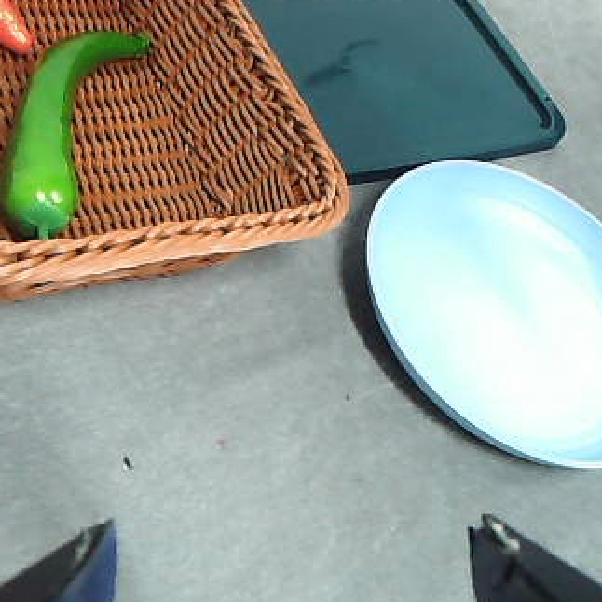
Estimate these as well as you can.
Once the photo is flipped left to right, which side of the frame holds the glossy dark-green pepper located at (41, 189), right or left?
(a) left (b) right
-> b
Compared with panning left, does panning the camera right carry less or more chance of the brown wicker basket located at (205, 161) blocking the middle of the view?
(a) more (b) less
-> b
If the two vertical halves of the frame changed places, would the part of the brown wicker basket located at (205, 161) be found to the left of the centre line?
(a) no (b) yes
-> a
Judging by the camera image, is 'the gripper is not to the right of the glossy dark-green pepper located at (41, 189)' true or false?
(a) true (b) false
-> b
